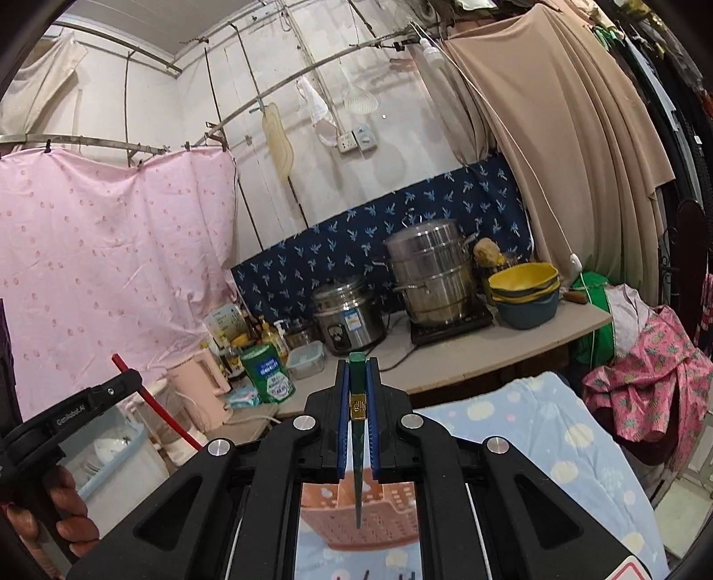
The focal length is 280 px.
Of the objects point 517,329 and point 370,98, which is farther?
point 370,98

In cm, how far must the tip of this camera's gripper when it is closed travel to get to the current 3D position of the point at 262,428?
70.6

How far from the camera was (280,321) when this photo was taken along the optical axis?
132.7 cm

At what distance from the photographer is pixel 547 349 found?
598 millimetres

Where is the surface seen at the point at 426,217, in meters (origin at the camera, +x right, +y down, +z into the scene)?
(0.289, -0.353, 1.119)

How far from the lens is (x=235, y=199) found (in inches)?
52.22

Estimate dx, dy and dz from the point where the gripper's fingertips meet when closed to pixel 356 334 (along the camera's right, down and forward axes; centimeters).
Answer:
(-0.7, 9.1, 88.1)

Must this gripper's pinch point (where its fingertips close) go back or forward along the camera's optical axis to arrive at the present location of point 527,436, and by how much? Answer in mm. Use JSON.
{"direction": "forward", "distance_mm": 271}

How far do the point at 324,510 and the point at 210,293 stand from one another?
1.185 m

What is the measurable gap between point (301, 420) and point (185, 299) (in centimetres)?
121.6

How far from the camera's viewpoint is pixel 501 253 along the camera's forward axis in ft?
3.184

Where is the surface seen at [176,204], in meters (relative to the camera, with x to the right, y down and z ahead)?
(-0.826, -0.435, 1.002)

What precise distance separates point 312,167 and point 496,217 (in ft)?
2.937

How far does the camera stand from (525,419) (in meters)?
0.443

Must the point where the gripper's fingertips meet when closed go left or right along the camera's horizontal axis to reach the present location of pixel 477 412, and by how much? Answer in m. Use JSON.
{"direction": "right", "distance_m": 0.257}

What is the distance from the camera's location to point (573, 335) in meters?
0.578

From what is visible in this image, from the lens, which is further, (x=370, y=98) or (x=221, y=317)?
(x=221, y=317)

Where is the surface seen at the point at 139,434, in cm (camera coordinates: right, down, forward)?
(-49.0, 30.1, 41.8)

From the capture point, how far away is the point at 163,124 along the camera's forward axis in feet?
3.597

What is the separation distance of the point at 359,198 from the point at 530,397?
1.098 metres

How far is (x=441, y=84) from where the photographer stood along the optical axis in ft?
3.011

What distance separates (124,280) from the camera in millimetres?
711

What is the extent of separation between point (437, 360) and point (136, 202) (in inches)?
51.40

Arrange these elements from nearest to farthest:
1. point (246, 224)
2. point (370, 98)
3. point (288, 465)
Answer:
point (288, 465)
point (370, 98)
point (246, 224)

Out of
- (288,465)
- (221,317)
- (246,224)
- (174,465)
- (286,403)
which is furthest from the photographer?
(246,224)

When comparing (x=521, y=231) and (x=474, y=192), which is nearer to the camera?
(x=521, y=231)

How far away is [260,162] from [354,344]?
1.061m
